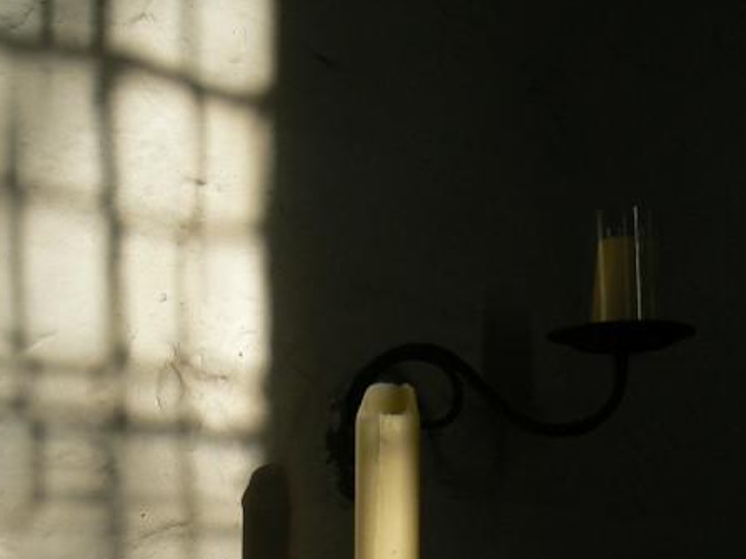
What is the distance between the camera and the glass candle holder near (625, 265)? No need to be exact.
2.0 metres.
Length of the wrought iron wall sconce near (468, 376) (longest side)? No need to be exact.
0.5 metres.
please estimate depth for the wrought iron wall sconce near (468, 376)
No need to be exact.
2.1 metres.
is the glass candle holder near (625, 265) thinner than 0.047 metres across
Reply YES or NO.
NO.
